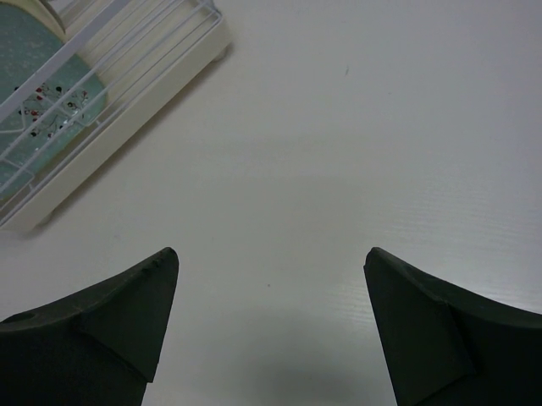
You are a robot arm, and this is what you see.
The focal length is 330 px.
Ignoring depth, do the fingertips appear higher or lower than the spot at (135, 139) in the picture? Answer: lower
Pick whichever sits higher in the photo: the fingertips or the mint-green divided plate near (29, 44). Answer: the mint-green divided plate near (29, 44)
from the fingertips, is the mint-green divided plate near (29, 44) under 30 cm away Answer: no
